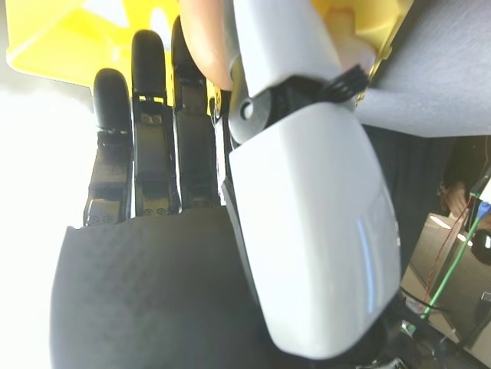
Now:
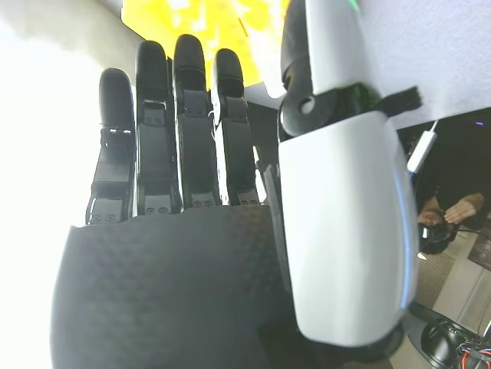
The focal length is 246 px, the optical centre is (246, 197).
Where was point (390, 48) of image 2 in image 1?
[446, 46]
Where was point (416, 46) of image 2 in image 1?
out of view
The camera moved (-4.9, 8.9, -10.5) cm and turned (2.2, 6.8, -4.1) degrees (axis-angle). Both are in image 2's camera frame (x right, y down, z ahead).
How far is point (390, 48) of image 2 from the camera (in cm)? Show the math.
Same point in image 1: (446, 46)
Lens distortion: too large to triangulate
Depth ≈ 26.3 cm
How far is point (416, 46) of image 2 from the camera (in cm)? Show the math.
Same point in image 1: out of view, so can't triangulate
Depth ≈ 24.2 cm
